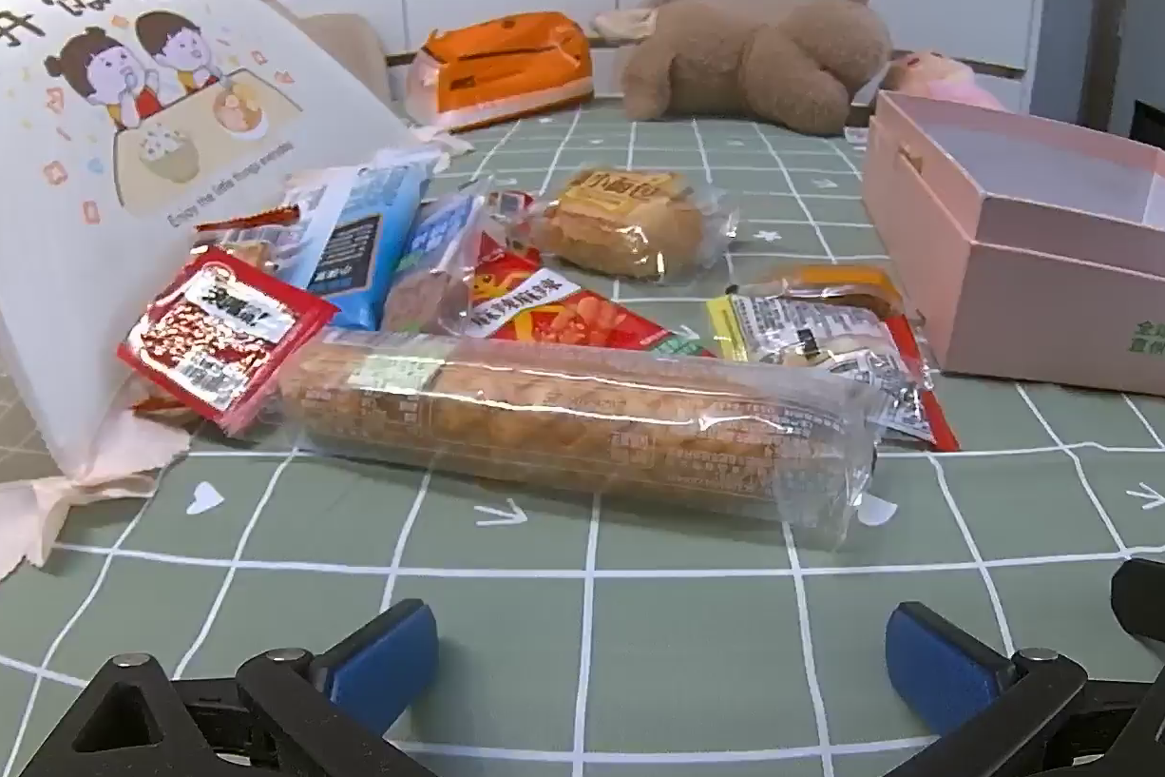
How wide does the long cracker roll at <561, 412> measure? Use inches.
1.5 in
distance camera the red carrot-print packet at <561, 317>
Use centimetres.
25.2 cm
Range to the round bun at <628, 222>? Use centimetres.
28.1 cm
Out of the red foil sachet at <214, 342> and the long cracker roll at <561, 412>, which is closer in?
the long cracker roll
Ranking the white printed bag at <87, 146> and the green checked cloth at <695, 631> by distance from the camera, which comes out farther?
the white printed bag
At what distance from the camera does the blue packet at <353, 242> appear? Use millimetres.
273 mm
